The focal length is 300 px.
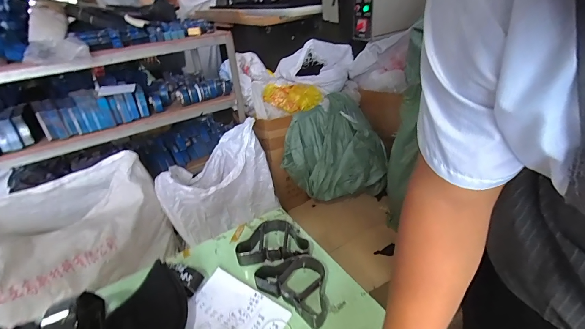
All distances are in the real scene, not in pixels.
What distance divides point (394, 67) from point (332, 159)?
1.876ft

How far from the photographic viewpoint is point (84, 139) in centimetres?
111.3

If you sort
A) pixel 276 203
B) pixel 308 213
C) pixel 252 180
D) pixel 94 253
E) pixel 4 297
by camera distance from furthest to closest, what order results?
pixel 308 213 → pixel 276 203 → pixel 252 180 → pixel 94 253 → pixel 4 297

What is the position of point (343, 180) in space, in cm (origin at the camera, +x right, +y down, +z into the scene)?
(26.3, 8.4, 153.4)

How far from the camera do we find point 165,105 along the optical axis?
1.402m

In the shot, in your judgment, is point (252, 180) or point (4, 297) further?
point (252, 180)

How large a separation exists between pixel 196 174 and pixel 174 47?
571 mm

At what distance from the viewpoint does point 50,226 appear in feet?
3.746

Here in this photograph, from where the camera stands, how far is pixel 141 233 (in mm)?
1177

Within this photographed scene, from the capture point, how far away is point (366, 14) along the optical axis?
1548 mm

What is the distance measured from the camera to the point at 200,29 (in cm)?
125.9

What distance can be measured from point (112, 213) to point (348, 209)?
1.201 metres

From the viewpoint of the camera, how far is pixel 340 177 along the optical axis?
1525mm

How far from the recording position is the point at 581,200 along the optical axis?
8.24 inches

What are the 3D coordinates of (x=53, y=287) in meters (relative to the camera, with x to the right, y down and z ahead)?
(-0.728, 0.376, 0.905)

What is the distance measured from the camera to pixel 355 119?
5.098 feet

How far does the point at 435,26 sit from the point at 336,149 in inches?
51.88

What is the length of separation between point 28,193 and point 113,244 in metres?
0.370

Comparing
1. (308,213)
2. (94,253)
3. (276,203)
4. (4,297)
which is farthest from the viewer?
(308,213)

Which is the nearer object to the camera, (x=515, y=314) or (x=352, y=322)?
(x=352, y=322)

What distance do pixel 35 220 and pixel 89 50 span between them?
2.151 feet

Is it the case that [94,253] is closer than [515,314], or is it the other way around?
[515,314]

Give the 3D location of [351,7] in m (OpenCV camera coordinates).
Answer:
(0.354, -0.936, 1.768)
